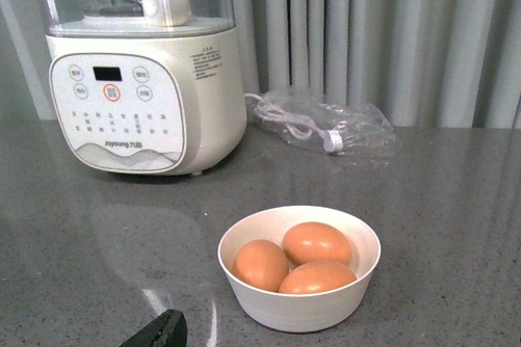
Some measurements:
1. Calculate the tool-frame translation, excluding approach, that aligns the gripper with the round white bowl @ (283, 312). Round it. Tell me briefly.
It's 1 inch left and 4 inches down.
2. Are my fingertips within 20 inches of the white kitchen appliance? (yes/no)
yes
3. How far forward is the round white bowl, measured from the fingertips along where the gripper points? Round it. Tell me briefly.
Close to 5 inches.
